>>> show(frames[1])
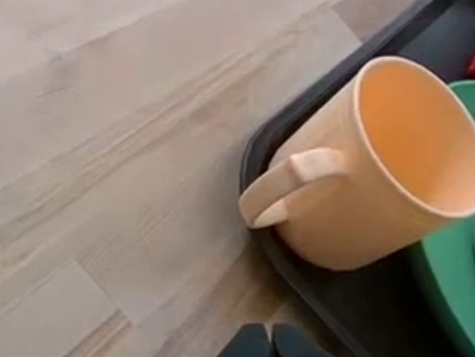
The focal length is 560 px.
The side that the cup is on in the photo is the right.
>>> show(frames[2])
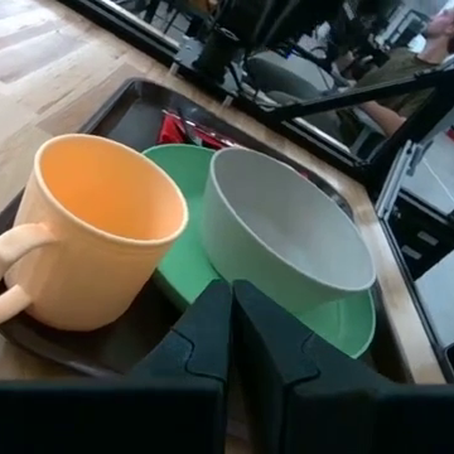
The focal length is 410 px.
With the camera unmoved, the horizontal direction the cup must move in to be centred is right.
